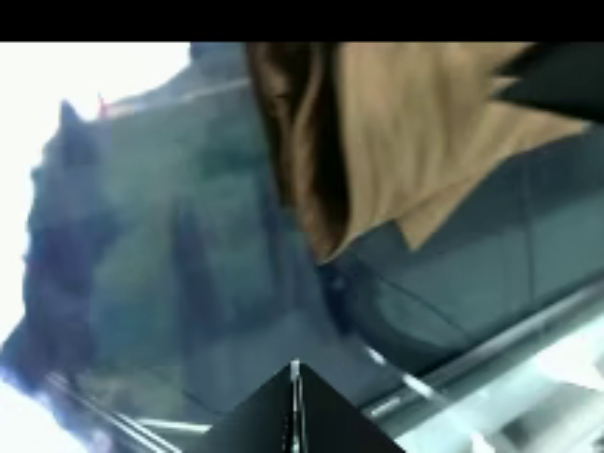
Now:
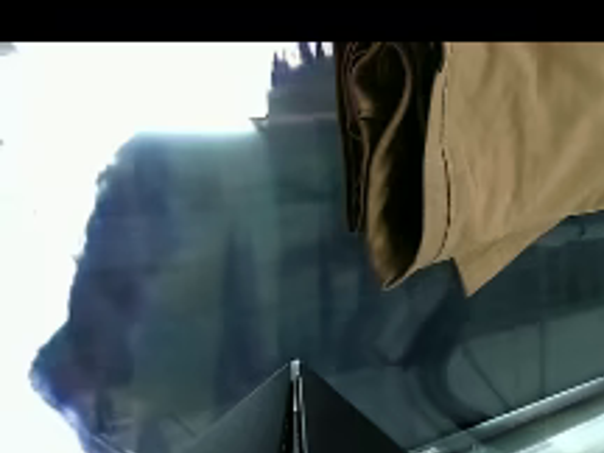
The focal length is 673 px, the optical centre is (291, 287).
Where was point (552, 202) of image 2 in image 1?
[488, 150]
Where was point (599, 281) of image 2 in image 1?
[549, 212]
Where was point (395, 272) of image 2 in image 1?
[331, 244]
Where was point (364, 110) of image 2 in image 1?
[278, 87]
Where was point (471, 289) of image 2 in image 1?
[415, 243]
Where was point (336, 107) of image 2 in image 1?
[256, 84]
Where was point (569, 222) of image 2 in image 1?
[513, 159]
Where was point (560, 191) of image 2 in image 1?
[495, 137]
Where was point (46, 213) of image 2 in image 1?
out of view
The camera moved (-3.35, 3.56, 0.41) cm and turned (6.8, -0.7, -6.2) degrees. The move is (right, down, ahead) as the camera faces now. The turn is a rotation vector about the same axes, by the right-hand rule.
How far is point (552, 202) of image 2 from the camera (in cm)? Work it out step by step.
Match in image 1: (488, 150)
Lens distortion: small
With the camera's turn undone = (488, 150) rotated by (-6.8, 0.7, 6.2) degrees = (503, 253)
Shift in y = 253 − 202 = 51 px
Pixels from centre = 253 − 287 = -34 px
Depth = (focal length × move down − pixels from centre × move ahead) / shift = (673 × 3.56 − (-34) × 0.41) / 51 = (2395.88 − (-13.94)) / 51 = 2409.82 / 51 = 47.3 cm
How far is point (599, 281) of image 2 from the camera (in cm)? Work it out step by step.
Match in image 1: (549, 212)
Lens distortion: small
With the camera's turn undone = (549, 212) rotated by (-6.8, 0.7, 6.2) degrees = (560, 321)
Shift in y = 321 − 281 = 40 px
Pixels from centre = 321 − 287 = 34 px
Depth = (focal length × move down − pixels from centre × move ahead) / shift = (673 × 3.56 − 34 × 0.41) / 40 = (2395.88 − 13.94) / 40 = 2381.94 / 40 = 59.5 cm
